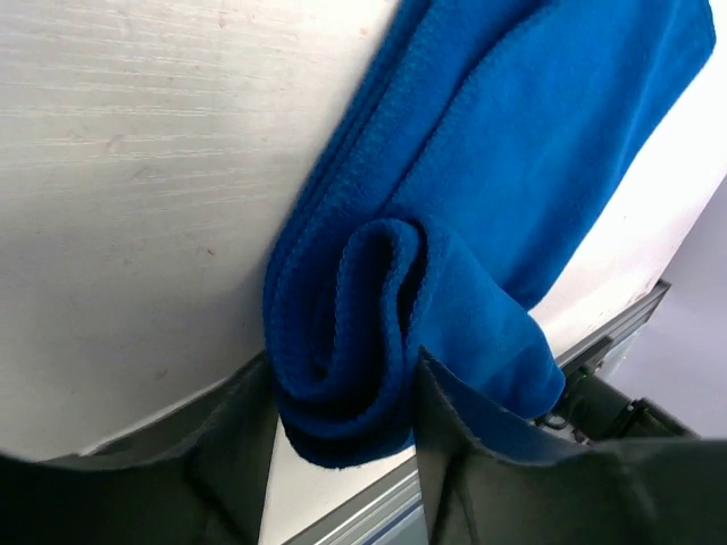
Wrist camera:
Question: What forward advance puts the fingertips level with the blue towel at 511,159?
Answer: 6.1 cm.

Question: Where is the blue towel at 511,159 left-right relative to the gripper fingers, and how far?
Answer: Right by 6.1 cm.

